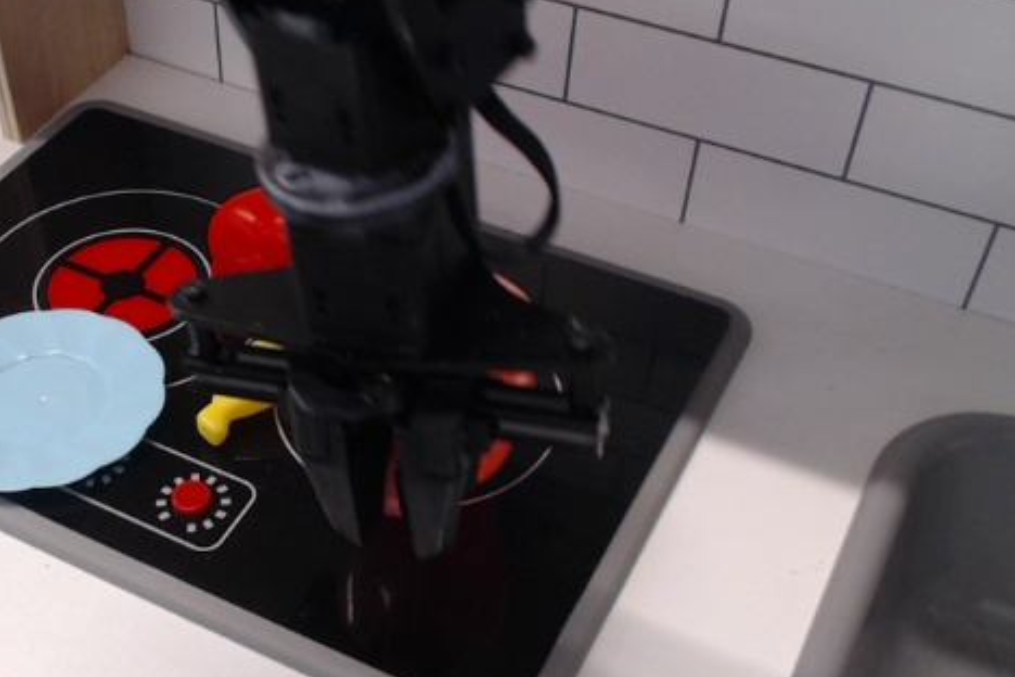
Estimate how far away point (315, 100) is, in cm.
24.3
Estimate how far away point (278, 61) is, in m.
0.242
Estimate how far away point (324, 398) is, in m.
0.302
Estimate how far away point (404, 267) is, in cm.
26.4
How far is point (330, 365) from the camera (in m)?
0.305
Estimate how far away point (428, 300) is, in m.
0.276
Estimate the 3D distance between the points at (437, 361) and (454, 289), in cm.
2.3
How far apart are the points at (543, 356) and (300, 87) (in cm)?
7.7
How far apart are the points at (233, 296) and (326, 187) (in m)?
0.059
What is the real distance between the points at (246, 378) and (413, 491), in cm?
4.8
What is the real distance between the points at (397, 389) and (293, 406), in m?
0.024
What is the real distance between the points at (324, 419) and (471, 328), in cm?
4.1
